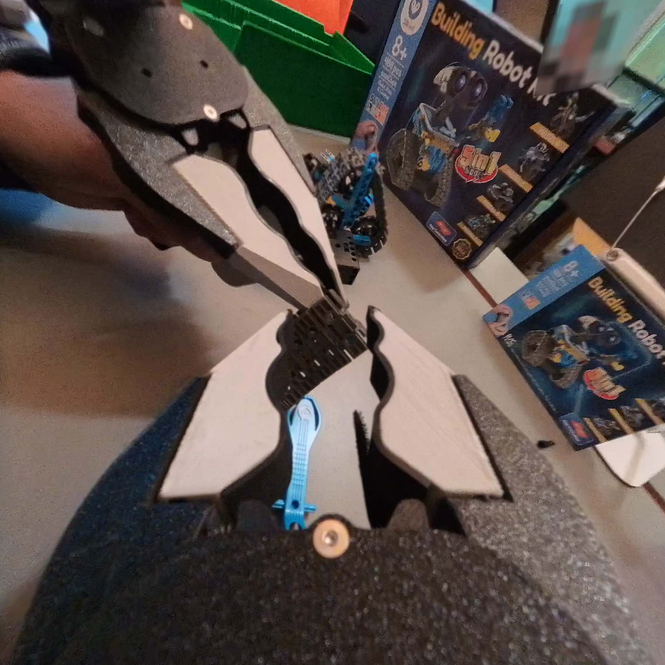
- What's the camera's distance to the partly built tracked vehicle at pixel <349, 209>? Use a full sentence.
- Along the camera's viewing axis, the partly built tracked vehicle at pixel <349, 209> is 32.2 centimetres out.
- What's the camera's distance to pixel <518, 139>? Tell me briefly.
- Along the camera's viewing axis, pixel <518, 139> is 36.8 centimetres out.
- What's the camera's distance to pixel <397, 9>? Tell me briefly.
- Along the camera's viewing axis, pixel <397, 9> is 43.6 centimetres out.
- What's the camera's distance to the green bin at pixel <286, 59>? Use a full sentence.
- Along the camera's viewing axis, the green bin at pixel <286, 59> is 44.5 centimetres out.
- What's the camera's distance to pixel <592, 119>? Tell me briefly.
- Along the camera's viewing axis, pixel <592, 119> is 31.4 centimetres out.
